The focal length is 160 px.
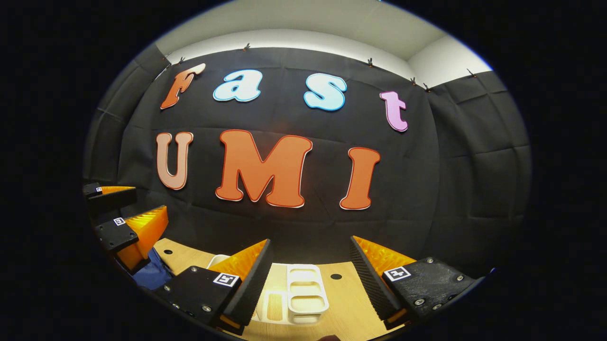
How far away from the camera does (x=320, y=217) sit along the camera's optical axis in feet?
2.037

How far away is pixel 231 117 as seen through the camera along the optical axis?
53.7 cm

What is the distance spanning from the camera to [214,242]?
0.586 meters

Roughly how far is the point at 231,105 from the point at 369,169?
67.6 centimetres

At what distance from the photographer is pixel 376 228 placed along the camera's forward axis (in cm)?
66.1

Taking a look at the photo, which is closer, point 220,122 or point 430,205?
point 220,122

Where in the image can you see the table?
(351, 303)

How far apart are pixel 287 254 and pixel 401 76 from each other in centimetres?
139.8

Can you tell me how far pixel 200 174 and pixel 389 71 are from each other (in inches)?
48.67

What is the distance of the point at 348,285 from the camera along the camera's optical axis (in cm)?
48.0

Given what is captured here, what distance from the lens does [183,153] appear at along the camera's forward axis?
0.522m

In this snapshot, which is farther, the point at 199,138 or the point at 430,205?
the point at 430,205

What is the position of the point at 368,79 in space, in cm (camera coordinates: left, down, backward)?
(-34.1, -57.8, -61.9)

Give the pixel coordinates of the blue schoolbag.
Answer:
[149,274]

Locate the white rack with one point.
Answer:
(303,296)

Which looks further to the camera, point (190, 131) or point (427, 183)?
point (427, 183)

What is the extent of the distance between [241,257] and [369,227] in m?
0.706

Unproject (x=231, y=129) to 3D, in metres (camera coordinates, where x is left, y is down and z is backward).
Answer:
(0.294, -0.205, -0.540)

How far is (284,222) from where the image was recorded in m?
0.615

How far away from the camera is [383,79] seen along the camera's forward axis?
2.084ft
